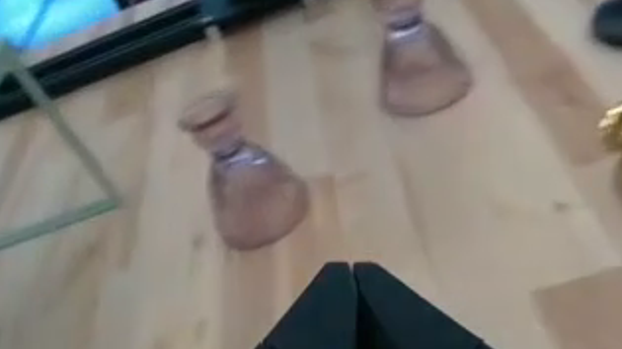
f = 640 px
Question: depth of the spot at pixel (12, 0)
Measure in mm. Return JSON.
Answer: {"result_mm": 4330}

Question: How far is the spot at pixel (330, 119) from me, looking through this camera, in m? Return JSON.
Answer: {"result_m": 0.51}

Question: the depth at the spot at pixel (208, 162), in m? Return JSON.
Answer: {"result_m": 0.52}

